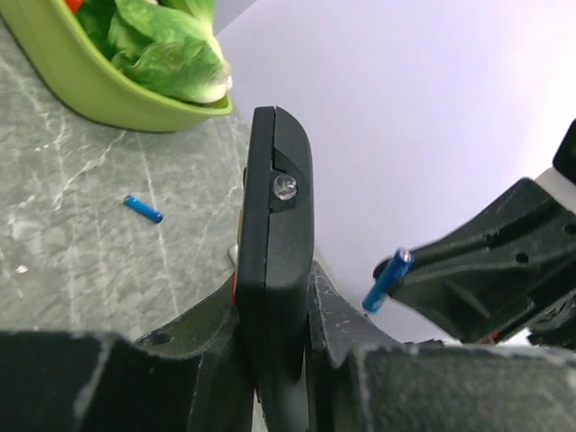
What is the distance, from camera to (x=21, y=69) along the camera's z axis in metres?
0.384

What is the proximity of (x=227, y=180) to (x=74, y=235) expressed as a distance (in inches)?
12.57

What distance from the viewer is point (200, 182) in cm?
55.7

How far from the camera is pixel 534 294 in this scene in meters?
0.235

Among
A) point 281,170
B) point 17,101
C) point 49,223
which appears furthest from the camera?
point 17,101

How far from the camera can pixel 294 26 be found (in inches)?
33.58

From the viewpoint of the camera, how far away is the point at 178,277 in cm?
41.5

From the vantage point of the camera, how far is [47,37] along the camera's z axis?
0.369 metres

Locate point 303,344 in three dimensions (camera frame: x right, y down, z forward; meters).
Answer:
(0.003, 0.028, 0.087)

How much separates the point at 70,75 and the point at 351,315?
0.391 m

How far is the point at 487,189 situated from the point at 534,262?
58.4cm

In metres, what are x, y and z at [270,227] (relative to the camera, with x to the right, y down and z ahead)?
(-0.003, 0.002, 0.072)

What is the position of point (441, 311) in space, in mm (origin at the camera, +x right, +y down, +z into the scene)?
(92, 58, 234)

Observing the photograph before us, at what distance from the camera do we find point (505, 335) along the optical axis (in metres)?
0.239

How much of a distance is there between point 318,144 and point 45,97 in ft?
1.799

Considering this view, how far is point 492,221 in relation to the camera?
0.234 meters

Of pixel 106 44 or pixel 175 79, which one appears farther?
pixel 175 79

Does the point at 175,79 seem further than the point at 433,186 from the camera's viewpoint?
No

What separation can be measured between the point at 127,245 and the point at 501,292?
0.315m

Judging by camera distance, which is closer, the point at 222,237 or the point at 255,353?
the point at 255,353

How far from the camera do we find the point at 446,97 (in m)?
0.753

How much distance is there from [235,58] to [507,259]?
82.5 centimetres

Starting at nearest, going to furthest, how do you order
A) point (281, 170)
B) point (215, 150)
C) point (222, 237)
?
1. point (281, 170)
2. point (222, 237)
3. point (215, 150)
